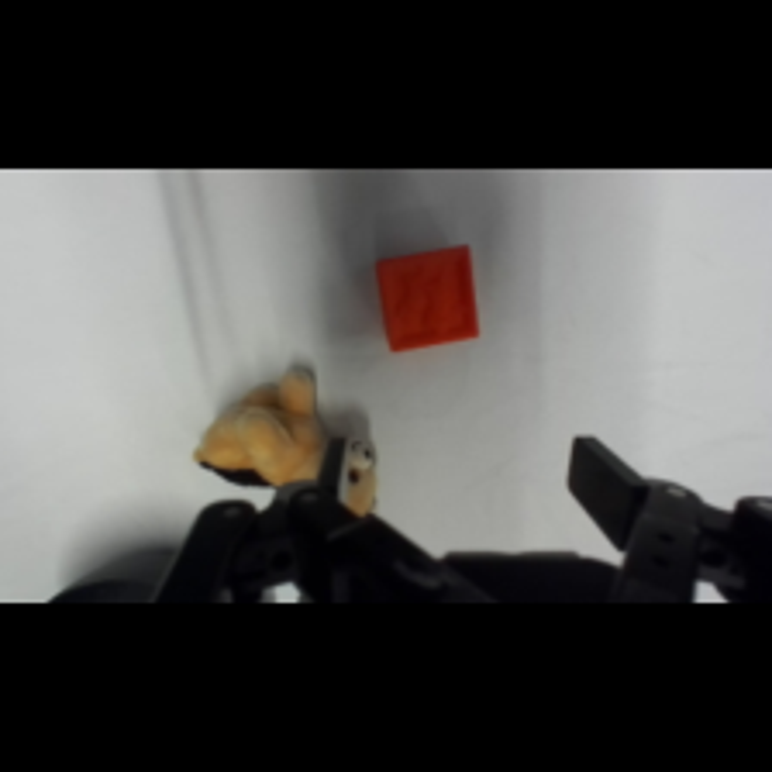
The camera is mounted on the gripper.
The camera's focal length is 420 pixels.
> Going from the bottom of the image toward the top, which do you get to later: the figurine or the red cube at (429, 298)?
The red cube
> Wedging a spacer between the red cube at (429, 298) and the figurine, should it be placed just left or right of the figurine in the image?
Right
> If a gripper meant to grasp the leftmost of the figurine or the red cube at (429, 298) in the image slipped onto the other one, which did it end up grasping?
The red cube
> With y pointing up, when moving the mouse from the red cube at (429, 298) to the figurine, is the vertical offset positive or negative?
Negative
